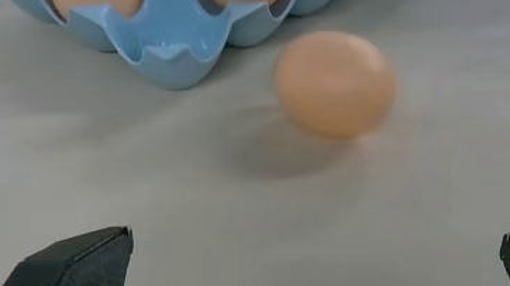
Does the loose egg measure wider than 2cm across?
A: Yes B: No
A: Yes
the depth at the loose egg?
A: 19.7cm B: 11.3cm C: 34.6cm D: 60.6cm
A: 19.7cm
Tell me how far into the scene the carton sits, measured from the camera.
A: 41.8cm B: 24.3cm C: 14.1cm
B: 24.3cm
